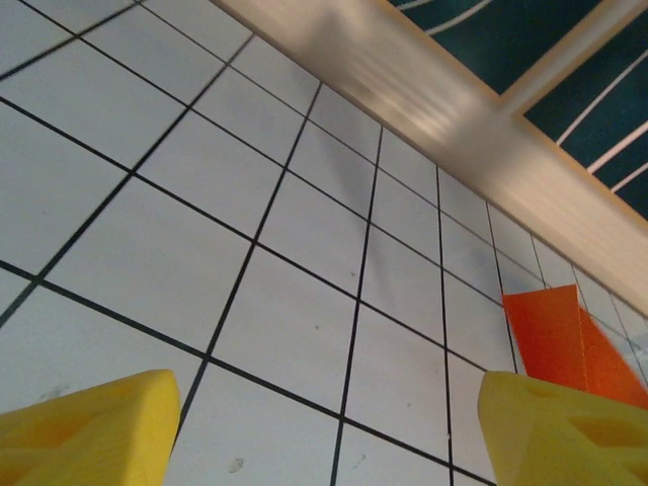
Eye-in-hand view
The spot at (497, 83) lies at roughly 52 cm from the camera.
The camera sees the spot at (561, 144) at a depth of 56 cm.
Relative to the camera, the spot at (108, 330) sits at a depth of 22 cm.
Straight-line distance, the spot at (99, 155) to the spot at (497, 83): 48 cm.
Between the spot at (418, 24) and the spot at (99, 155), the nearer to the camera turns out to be the spot at (99, 155).
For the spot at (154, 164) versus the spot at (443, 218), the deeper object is the spot at (443, 218).
